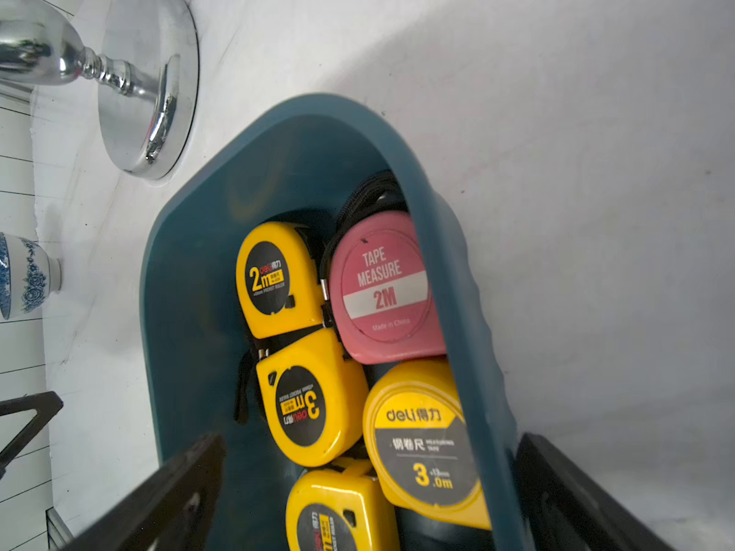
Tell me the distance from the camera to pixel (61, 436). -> Its depth is about 0.516 metres.
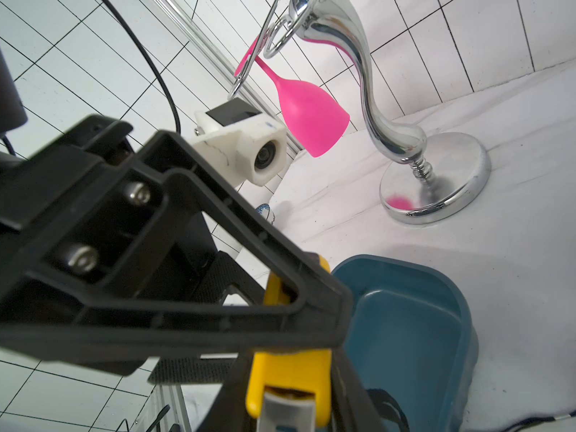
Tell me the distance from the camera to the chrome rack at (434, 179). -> Its depth is about 0.342 metres.
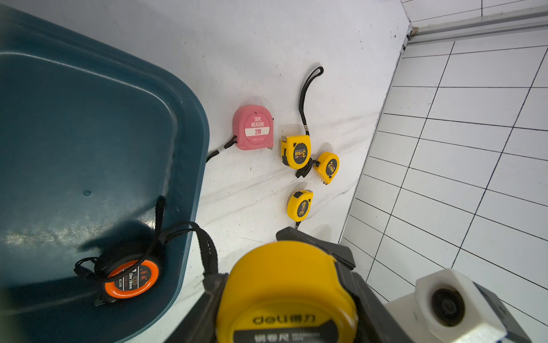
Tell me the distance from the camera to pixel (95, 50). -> Its depth is about 0.124 metres.
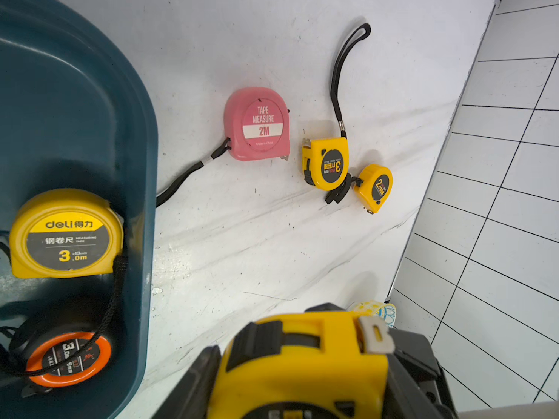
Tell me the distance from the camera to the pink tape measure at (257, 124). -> Its depth is about 0.221 metres.
